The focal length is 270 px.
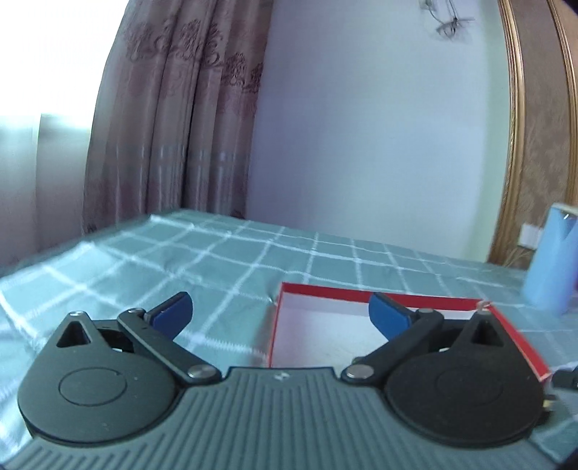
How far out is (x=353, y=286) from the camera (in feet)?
1.42

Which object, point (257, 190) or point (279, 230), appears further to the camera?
point (257, 190)

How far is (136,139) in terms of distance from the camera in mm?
814

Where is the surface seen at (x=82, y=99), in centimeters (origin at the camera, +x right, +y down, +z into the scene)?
(-66.3, -42.8, 63.3)

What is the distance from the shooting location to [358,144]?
1176mm

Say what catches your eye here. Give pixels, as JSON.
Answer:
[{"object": "jug", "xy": [552, 256]}]

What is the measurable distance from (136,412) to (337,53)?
144.6 cm

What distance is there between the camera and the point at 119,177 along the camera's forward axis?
0.83m

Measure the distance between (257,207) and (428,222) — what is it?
34.77 inches

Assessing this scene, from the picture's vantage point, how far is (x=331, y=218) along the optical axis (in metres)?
1.30

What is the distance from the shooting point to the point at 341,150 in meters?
1.22

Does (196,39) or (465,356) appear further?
(196,39)

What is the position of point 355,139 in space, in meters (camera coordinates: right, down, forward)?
(0.344, -0.418, 1.178)

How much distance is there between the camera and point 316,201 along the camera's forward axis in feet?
4.31

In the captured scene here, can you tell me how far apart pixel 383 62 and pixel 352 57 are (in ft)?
0.52

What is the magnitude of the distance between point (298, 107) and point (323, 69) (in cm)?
24.2

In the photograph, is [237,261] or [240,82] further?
[240,82]

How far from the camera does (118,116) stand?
75.0cm
